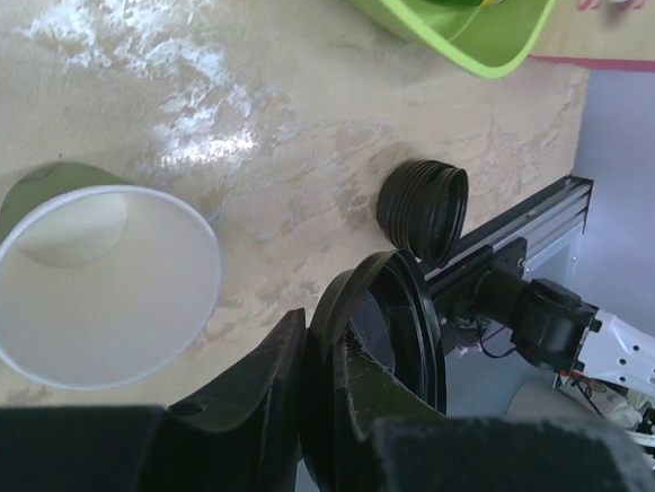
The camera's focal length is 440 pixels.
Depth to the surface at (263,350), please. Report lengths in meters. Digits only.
0.104
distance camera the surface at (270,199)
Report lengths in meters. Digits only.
0.339
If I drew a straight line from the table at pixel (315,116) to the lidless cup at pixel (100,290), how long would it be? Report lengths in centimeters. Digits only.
19.2
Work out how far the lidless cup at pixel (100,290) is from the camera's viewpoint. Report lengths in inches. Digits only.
10.0
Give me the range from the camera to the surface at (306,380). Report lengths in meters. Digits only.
0.115
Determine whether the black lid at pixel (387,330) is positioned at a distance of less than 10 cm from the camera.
Nope.
